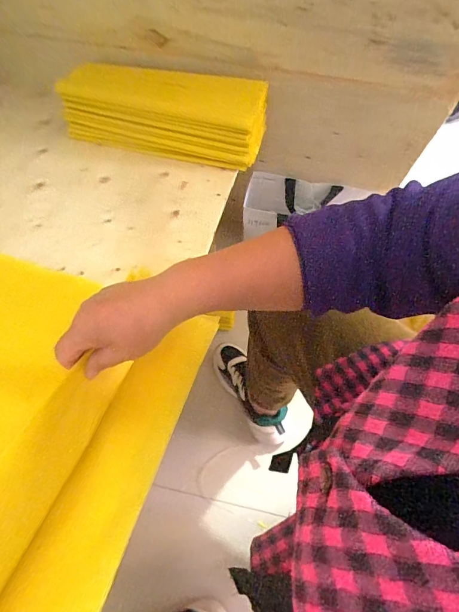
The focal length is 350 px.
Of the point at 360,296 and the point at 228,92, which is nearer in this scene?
the point at 360,296

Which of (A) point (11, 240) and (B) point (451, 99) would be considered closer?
(A) point (11, 240)

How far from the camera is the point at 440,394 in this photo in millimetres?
169

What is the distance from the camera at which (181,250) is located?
56.4cm

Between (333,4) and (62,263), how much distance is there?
58.9 cm

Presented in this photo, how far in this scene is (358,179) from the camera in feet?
3.009

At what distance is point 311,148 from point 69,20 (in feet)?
1.901

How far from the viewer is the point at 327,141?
2.738 ft

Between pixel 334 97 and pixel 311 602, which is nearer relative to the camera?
pixel 311 602

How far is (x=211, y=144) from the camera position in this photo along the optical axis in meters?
0.658

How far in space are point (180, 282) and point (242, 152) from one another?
0.452 meters

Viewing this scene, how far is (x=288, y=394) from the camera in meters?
0.647

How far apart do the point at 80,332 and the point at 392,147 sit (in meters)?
0.811

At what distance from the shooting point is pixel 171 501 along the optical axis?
0.728 metres

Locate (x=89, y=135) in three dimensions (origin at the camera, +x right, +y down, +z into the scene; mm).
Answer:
(-279, -340, 701)

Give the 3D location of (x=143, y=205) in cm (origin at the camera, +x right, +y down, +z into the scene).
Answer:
(-15.3, -17.9, 62.8)

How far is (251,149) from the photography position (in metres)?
0.661

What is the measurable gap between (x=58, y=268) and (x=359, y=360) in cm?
44.2

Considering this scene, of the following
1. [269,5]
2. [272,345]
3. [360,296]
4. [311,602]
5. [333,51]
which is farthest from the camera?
[333,51]

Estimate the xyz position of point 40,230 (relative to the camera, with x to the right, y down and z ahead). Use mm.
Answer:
(-306, -122, 572)

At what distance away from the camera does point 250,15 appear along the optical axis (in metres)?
0.597

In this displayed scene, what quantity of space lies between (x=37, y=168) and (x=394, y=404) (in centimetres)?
74.6

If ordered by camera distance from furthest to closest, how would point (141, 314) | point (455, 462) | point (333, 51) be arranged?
1. point (333, 51)
2. point (141, 314)
3. point (455, 462)
